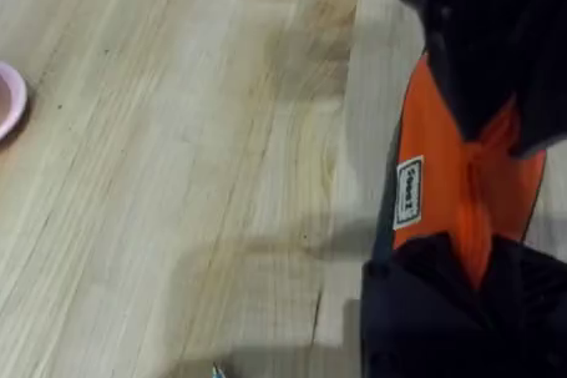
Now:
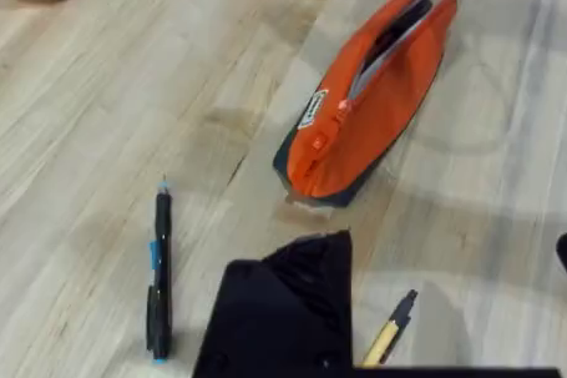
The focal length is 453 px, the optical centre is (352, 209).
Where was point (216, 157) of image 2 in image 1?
[281, 306]
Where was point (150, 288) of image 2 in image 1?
out of view
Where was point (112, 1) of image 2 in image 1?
[75, 123]
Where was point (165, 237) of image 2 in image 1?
out of view
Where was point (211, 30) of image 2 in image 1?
[216, 118]
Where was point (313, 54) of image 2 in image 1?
[362, 103]
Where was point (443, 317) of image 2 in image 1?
out of view
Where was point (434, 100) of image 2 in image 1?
hidden
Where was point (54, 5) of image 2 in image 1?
out of view
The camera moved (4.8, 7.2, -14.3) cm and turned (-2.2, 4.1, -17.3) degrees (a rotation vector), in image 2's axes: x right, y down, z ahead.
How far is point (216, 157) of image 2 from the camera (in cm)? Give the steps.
Same point in image 1: (281, 306)
Lens distortion: small
Corrected for the turn = (281, 306) rotated by (2.2, -4.1, 17.3) degrees = (225, 259)
Shift in y = 259 - 157 = 102 px
Pixels from centre = 259 - 209 = 50 px
Depth = (focal length · move down - pixels from centre · move ahead) / shift = (453 · 7.2 - 50 · (-14.3)) / 102 = (3261.6 - (-715)) / 102 = 3976.6 / 102 = 39.0 cm
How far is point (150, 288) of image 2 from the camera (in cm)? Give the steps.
Same point in image 1: out of view, so can't triangulate
Depth by eye ≈ 34.1 cm
